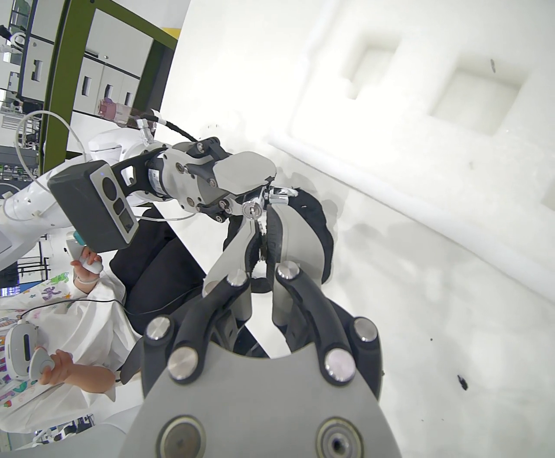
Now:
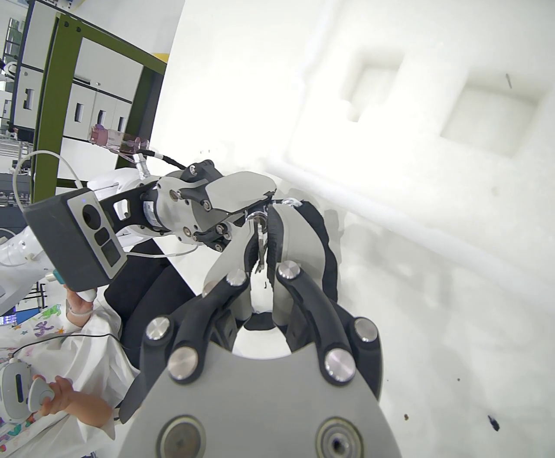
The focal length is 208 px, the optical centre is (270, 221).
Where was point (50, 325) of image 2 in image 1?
[58, 290]
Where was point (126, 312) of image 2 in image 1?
[130, 280]
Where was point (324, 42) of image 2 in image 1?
[330, 22]
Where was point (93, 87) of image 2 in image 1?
[100, 61]
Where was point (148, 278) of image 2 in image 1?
[153, 250]
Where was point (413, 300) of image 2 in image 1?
[395, 268]
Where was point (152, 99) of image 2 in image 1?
[161, 75]
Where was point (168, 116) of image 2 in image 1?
[177, 90]
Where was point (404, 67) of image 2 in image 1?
[402, 50]
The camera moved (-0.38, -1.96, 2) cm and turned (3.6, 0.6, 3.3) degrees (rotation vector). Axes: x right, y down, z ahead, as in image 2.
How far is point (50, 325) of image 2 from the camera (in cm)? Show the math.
Match in image 1: (58, 290)
Lens distortion: too large to triangulate
Estimated depth: about 62.9 cm
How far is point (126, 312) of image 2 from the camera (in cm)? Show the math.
Match in image 1: (130, 280)
Lens distortion: small
Corrected for the turn = (130, 280) rotated by (-3.6, -0.6, -3.3) degrees = (128, 303)
Parallax in y = 303 - 312 = -9 px, too small to triangulate
Estimated depth: about 68.9 cm
